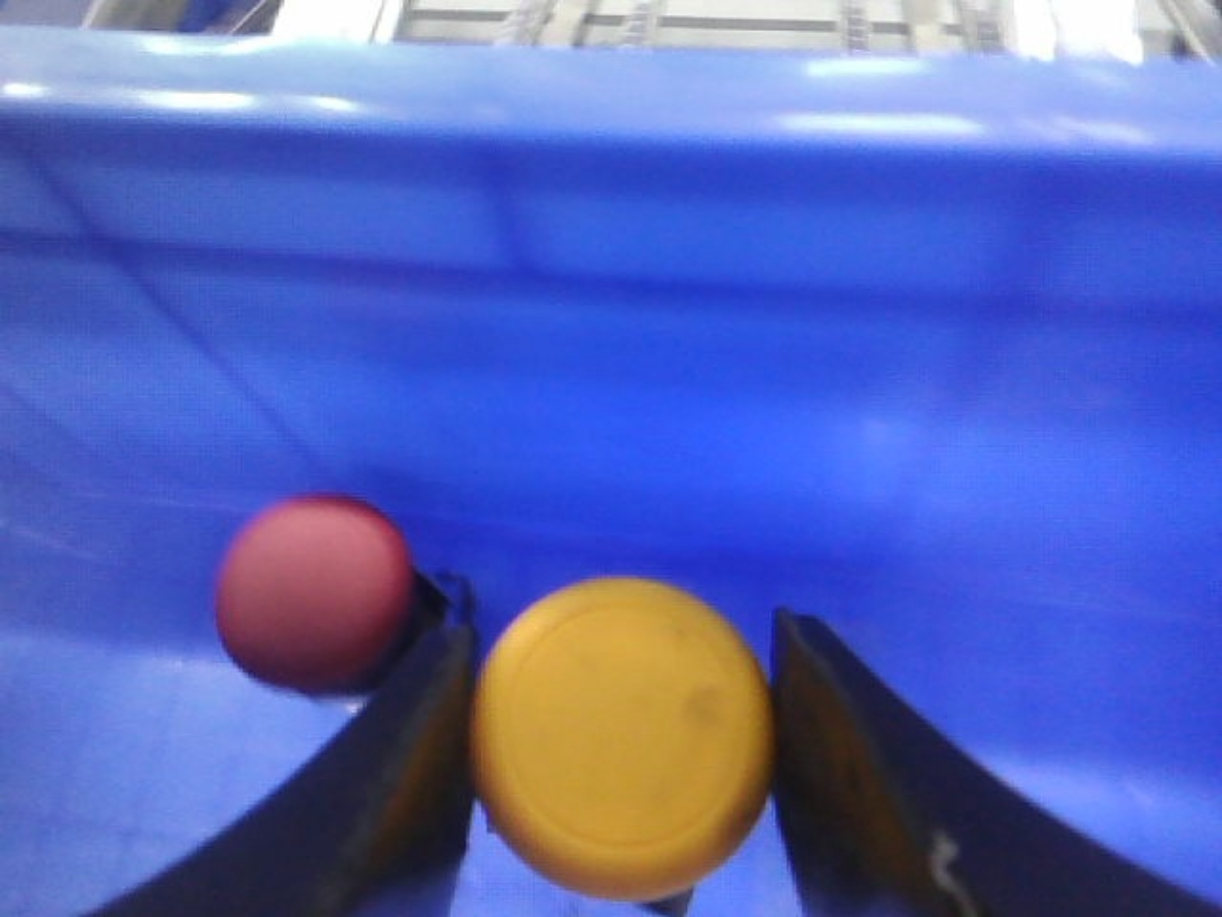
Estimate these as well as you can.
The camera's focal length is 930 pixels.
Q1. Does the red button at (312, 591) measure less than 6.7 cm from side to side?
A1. yes

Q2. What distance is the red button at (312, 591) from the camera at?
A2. Around 17.9 cm.

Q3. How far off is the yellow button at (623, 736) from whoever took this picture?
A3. Roughly 10.8 cm from the viewpoint.

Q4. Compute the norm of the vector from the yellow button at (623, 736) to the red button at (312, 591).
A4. Looks like 9.2 cm.

